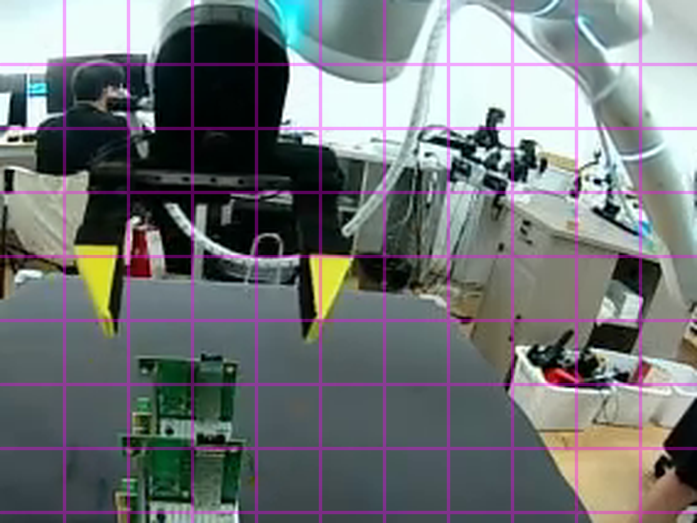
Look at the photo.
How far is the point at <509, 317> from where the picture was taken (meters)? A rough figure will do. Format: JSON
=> {"estimate_m": 2.1}
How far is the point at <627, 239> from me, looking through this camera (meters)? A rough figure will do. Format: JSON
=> {"estimate_m": 2.3}
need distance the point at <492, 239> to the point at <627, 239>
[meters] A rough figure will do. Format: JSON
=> {"estimate_m": 0.7}
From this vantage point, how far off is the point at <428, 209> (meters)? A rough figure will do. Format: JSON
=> {"estimate_m": 2.9}
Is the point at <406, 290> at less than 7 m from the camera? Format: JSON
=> {"estimate": true}
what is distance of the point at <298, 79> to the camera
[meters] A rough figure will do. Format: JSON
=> {"estimate_m": 3.0}
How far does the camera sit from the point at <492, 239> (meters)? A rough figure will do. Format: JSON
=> {"estimate_m": 2.6}
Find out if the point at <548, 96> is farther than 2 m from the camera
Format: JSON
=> {"estimate": true}
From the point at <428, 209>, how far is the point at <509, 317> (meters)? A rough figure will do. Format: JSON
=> {"estimate_m": 1.0}
